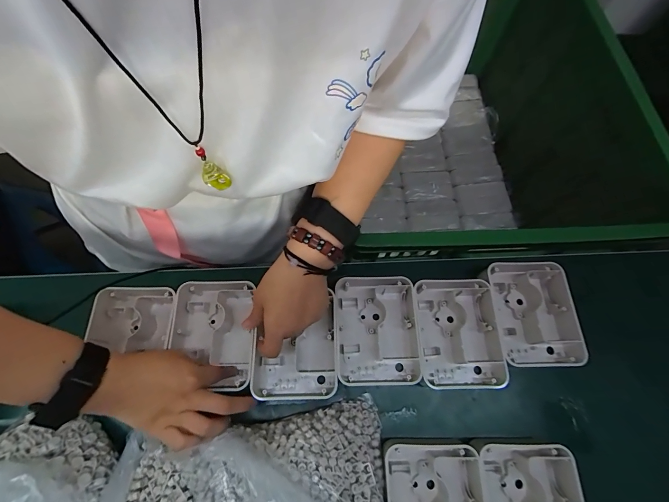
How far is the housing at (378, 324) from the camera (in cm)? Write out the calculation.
Endpoints: (377, 277), (377, 385)
Physical size ~ 13.7 cm
Apparent size = 385 - 277 = 108 px
Focal length ~ 320 px
Distance = focal length * physical size / apparent size = 320 * 13.7 / 108 = 40.6 cm
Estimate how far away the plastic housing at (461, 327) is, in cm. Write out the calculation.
Endpoints: (461, 279), (461, 389)
Physical size ~ 13.7 cm
Apparent size = 389 - 279 = 110 px
Distance = focal length * physical size / apparent size = 320 * 13.7 / 110 = 39.9 cm
